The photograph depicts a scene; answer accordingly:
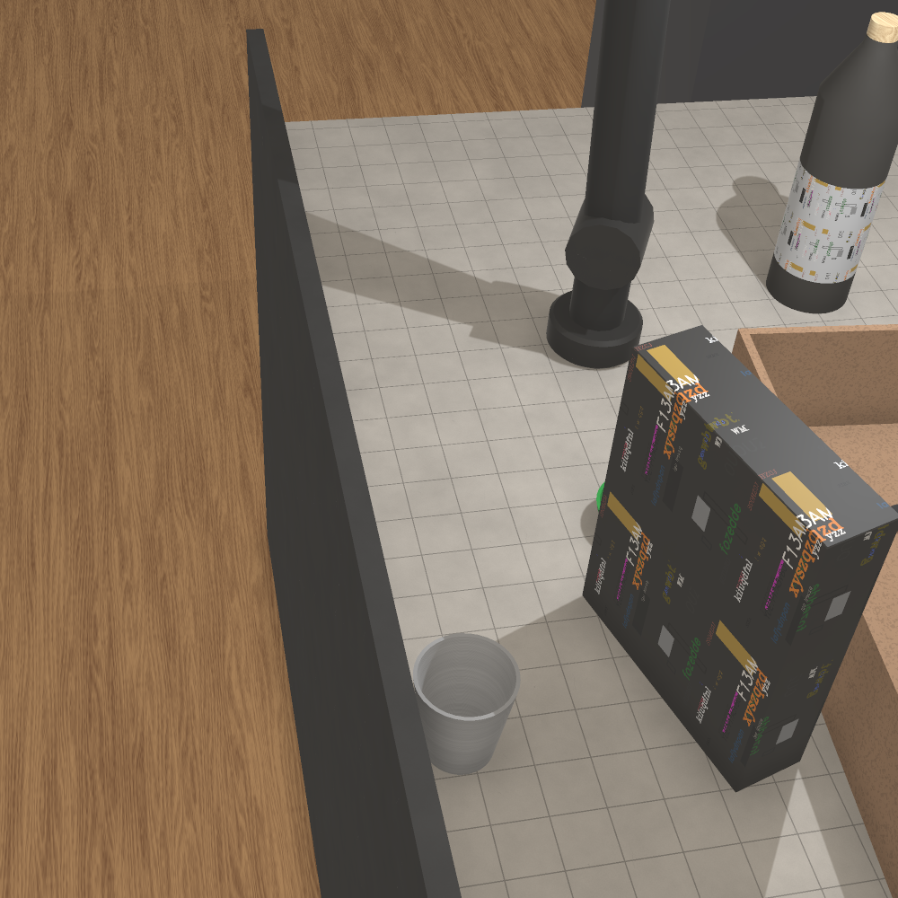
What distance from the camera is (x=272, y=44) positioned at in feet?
11.03

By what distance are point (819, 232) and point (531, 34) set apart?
89.34 inches

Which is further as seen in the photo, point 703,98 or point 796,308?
point 703,98

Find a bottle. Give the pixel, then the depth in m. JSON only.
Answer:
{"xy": [840, 175], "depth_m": 1.337}

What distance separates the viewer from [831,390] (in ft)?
4.21

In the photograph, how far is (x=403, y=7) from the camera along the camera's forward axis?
3551mm

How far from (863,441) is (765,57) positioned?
1429 mm

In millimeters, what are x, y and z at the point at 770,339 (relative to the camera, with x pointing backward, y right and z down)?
(-1230, 289, -98)

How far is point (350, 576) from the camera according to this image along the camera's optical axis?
41.48 inches

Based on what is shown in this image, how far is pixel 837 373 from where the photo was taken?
1269 mm

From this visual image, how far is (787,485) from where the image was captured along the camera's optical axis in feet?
2.84

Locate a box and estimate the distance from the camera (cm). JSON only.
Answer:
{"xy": [731, 553], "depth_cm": 92.4}

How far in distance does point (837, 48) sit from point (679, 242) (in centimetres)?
122.6

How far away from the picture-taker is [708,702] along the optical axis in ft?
3.31

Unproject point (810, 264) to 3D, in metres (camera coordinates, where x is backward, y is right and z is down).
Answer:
(-1.412, 0.374, -0.191)

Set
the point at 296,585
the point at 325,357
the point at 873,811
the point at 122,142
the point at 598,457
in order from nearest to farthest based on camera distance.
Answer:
the point at 873,811 → the point at 325,357 → the point at 598,457 → the point at 296,585 → the point at 122,142

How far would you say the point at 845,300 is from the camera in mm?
1463

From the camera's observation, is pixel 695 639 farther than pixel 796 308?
No

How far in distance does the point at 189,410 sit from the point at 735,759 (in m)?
1.56
